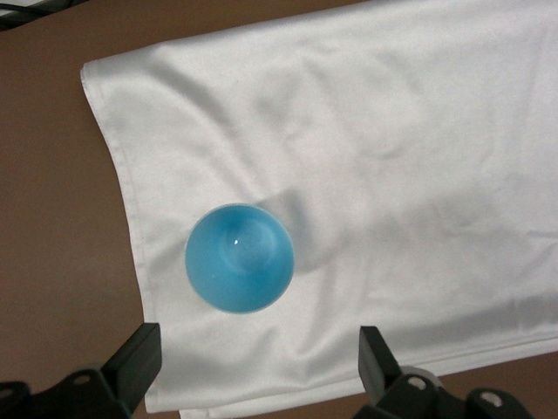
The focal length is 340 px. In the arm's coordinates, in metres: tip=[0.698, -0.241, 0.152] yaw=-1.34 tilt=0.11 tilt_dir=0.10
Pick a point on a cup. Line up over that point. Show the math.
Cup: pixel (240, 259)
Going straight down, the gripper lands at: (265, 306)
Error right in the picture: about -0.016 m
Error up in the picture: about 0.032 m
Picture right, in the arm's axes = (cos(yaw), sin(yaw)) = (cos(-1.34), sin(-1.34)) = (0.229, -0.973)
Picture up, in the arm's axes = (-sin(yaw), cos(yaw)) = (0.973, 0.229)
Move = error right * picture right + error up * picture up = -0.016 * (0.229, -0.973) + 0.032 * (0.973, 0.229) = (0.027, 0.023) m
New position = tip + move = (0.698, -0.241) + (0.027, 0.023) = (0.725, -0.218) m
Length of the move = sqrt(0.027^2 + 0.023^2) = 0.035 m
Already lined up (within 0.02 m)? 0.035 >= 0.02, so no
